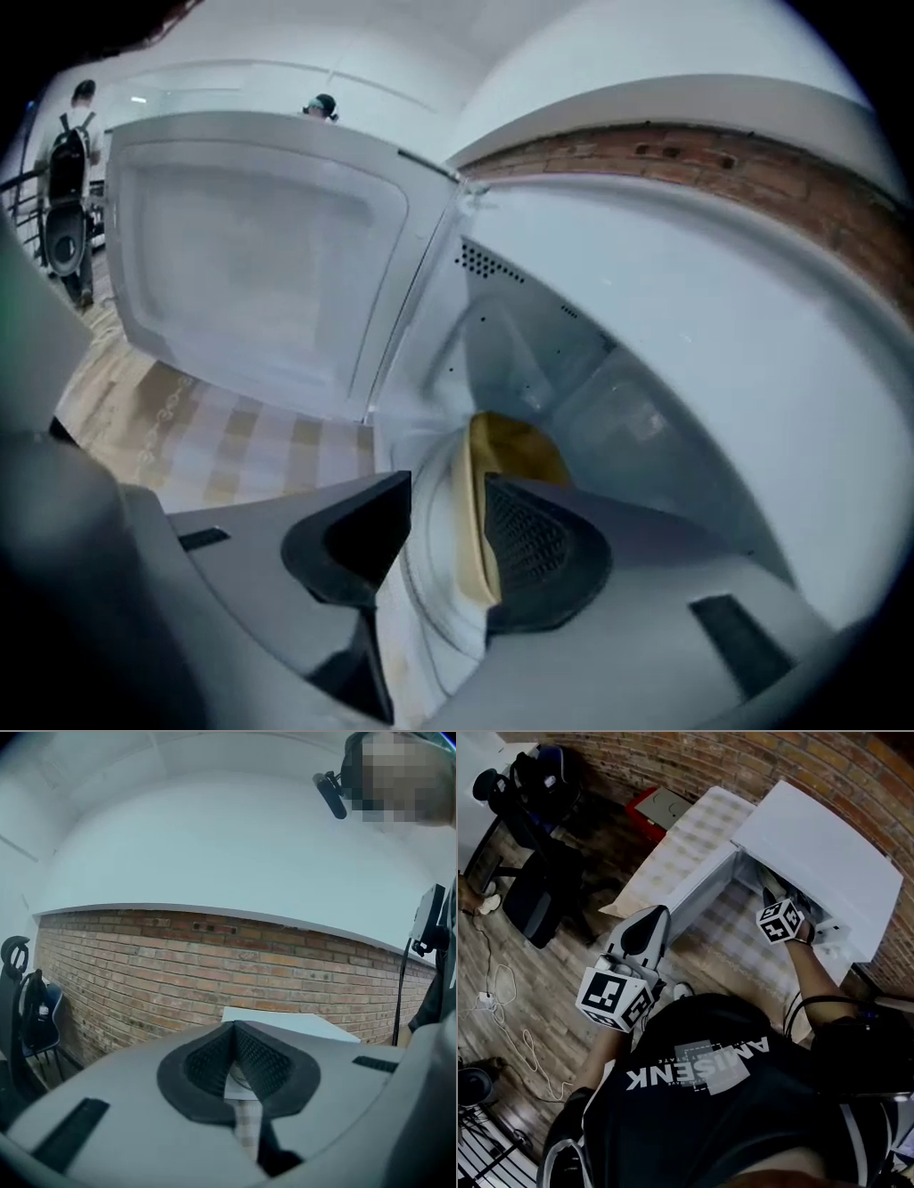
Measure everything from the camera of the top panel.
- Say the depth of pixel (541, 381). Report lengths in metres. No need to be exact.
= 0.26
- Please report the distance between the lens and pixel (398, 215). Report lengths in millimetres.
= 111
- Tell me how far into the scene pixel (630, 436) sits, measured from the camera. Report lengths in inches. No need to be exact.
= 9
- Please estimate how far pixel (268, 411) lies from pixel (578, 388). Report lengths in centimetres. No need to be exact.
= 39
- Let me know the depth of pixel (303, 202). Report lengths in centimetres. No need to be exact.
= 9
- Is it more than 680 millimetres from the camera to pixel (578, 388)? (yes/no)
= No.
